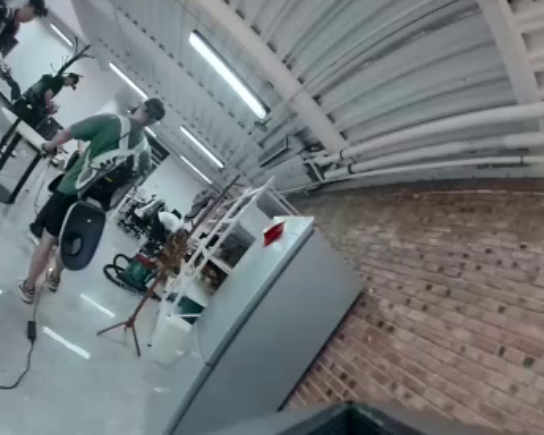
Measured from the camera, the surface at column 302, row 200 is 359 cm away.
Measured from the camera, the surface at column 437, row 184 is 157 cm away.
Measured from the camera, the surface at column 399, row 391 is 74 cm away.
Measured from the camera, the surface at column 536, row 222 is 75 cm away.
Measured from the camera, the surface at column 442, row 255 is 109 cm away.
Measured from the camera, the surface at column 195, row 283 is 259 cm away.
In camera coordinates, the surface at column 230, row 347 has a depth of 102 cm.
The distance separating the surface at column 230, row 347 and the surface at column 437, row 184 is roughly 178 cm.
